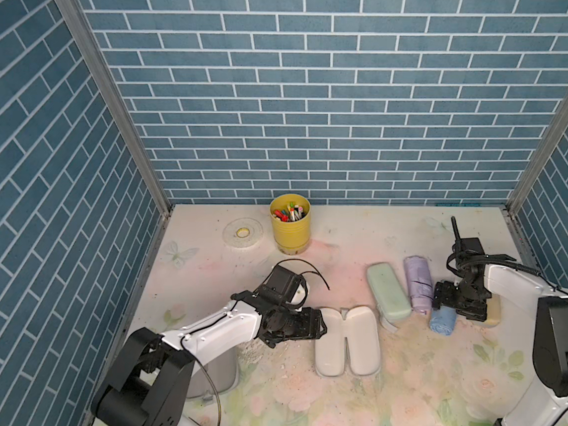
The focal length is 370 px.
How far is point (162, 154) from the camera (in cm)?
110.5
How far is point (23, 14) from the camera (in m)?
0.69
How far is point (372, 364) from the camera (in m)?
0.88
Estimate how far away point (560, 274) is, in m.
1.04
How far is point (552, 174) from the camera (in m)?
1.07
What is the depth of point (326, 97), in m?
0.97
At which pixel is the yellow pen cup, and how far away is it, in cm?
(291, 212), 101.5 cm
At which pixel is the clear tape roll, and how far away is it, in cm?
(244, 232), 115.8 cm
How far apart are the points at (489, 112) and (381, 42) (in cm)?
36.8
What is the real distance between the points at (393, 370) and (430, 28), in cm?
80.6
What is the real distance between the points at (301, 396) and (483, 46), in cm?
93.3
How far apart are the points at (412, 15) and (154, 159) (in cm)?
82.1
